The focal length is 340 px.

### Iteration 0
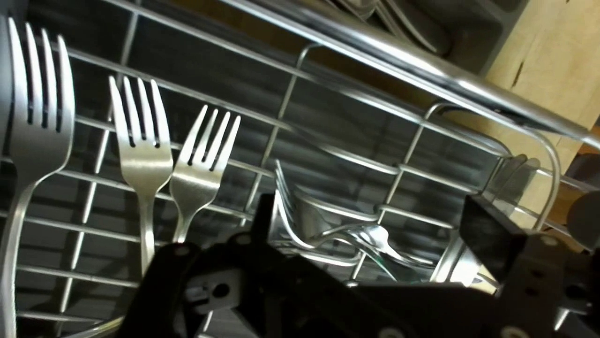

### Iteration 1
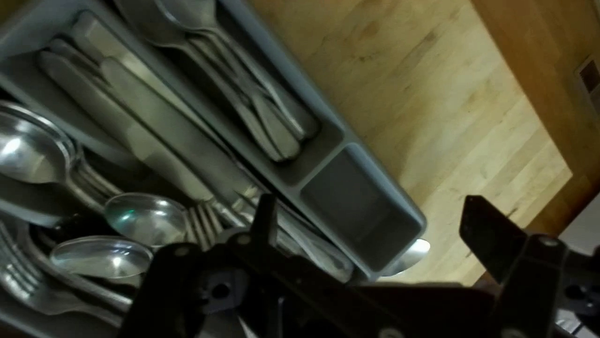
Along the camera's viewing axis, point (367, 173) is 0.301 metres out.
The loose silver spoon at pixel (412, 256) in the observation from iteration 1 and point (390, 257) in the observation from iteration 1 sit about 0.041 metres from each other.
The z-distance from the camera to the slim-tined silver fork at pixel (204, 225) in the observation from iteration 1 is 0.247 metres.
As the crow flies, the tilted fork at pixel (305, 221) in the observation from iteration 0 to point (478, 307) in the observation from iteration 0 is 0.132 metres.
